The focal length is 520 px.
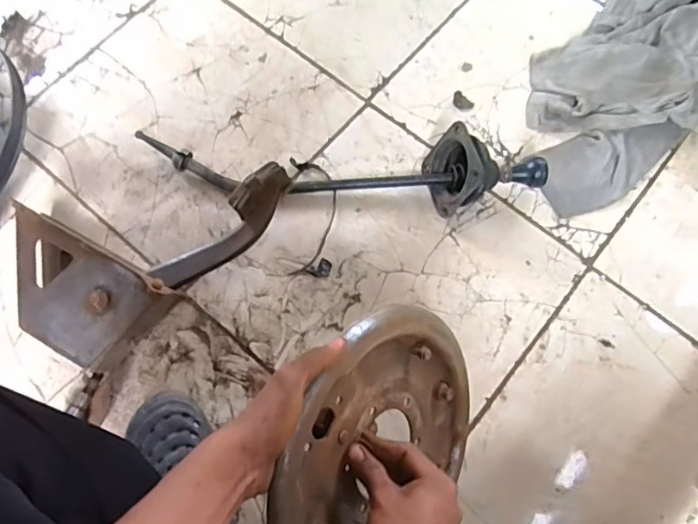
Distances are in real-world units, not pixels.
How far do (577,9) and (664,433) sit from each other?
0.63 metres

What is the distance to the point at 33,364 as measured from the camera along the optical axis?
66.9 centimetres

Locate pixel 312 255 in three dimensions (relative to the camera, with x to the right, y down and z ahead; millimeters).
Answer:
(-51, -9, 732)

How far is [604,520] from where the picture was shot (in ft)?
2.13

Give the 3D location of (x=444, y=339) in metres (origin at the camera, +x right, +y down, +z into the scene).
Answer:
(0.105, 0.085, 0.584)

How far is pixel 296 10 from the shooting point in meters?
0.83

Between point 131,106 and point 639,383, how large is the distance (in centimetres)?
81.0

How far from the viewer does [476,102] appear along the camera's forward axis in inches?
31.53

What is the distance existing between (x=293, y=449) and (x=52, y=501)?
181mm

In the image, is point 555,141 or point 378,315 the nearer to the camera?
point 378,315

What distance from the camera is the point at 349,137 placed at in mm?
780

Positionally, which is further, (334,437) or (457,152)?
(457,152)

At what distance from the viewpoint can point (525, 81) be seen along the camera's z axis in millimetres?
807

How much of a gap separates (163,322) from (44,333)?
0.14m

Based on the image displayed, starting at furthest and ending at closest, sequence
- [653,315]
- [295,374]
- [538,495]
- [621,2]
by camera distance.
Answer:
[621,2], [653,315], [538,495], [295,374]

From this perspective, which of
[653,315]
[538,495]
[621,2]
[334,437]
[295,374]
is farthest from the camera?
[621,2]

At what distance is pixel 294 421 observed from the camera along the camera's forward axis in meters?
0.42

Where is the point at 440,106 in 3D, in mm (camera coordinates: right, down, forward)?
(137, -234, 797)

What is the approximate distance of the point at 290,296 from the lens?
2.345 feet

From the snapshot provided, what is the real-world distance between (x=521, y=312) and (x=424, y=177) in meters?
0.23

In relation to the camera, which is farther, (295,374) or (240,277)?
(240,277)

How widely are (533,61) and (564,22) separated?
8.8 cm

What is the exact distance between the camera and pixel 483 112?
2.614 ft
